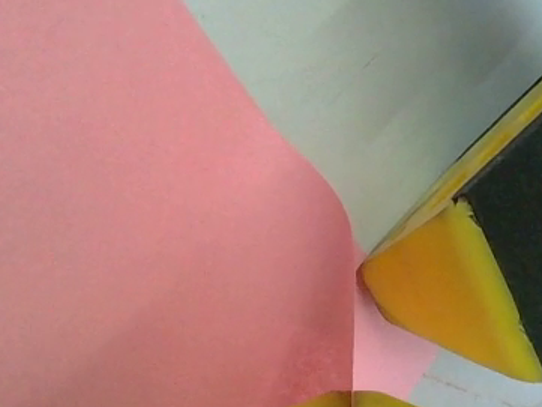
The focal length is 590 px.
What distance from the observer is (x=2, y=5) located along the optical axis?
9.5 centimetres

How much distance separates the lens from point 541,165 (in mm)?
87

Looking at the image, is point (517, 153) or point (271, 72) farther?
point (271, 72)

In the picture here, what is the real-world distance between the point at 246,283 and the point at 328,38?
5.4 centimetres

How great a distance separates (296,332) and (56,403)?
0.046 metres

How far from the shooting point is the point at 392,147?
13.5 centimetres

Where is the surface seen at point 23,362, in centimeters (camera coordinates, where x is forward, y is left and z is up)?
(9.8, 3.9, -2.5)

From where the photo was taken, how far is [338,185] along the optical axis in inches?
5.02

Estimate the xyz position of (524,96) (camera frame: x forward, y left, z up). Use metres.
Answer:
(0.140, -0.063, 0.027)

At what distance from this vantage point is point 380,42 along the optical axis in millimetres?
132

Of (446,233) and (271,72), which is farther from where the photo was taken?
(271,72)

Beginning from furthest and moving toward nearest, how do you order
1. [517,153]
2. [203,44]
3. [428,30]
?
[428,30]
[203,44]
[517,153]

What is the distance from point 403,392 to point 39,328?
8.3cm

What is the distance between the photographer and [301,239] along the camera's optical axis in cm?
12.3

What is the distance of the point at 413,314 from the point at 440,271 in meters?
0.017

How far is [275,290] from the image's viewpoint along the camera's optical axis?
120 mm

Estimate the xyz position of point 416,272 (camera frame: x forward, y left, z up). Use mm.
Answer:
(108, -27, -13)

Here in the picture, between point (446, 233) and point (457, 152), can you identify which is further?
point (457, 152)

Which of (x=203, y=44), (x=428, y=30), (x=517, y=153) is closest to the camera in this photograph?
(x=517, y=153)

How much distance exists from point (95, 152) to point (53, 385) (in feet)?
0.126

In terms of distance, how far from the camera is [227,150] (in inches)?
4.50

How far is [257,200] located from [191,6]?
38 millimetres

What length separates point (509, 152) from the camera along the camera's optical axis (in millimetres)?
89
